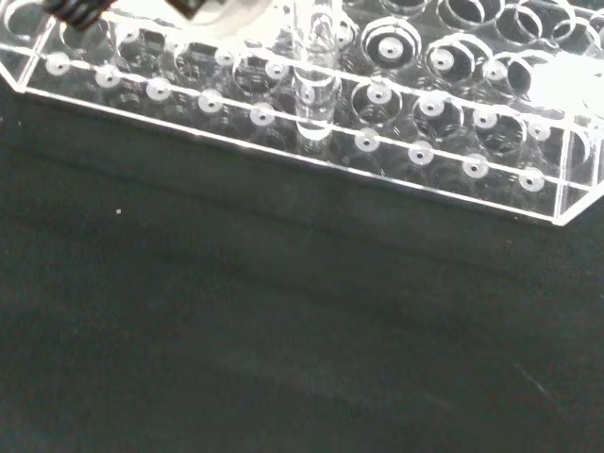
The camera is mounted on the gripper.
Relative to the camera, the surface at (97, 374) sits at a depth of 0.223 metres.
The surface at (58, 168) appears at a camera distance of 0.251 metres.
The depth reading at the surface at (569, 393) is 0.225 metres.
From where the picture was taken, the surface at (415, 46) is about 0.232 metres away.
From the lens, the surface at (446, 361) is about 0.227 metres away.
